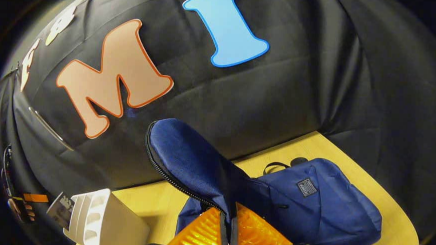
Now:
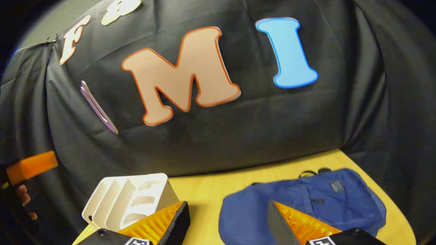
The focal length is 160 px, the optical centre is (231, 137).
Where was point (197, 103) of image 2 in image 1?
[129, 106]
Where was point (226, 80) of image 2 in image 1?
[154, 73]
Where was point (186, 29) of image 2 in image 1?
[108, 30]
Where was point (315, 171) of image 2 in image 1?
[286, 163]
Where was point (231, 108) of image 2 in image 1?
[169, 103]
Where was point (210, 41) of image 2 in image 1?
[131, 35]
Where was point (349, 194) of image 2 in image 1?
[324, 198]
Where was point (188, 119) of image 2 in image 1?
[126, 125]
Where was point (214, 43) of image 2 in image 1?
[135, 36]
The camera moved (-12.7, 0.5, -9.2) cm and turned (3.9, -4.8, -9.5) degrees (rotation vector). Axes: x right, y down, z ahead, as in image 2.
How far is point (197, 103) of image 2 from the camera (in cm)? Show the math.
In image 1: (129, 106)
Lens distortion: too large to triangulate
Estimated depth ≈ 51.5 cm
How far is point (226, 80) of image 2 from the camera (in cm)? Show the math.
In image 1: (154, 73)
Lens distortion: too large to triangulate
Estimated depth ≈ 48.7 cm
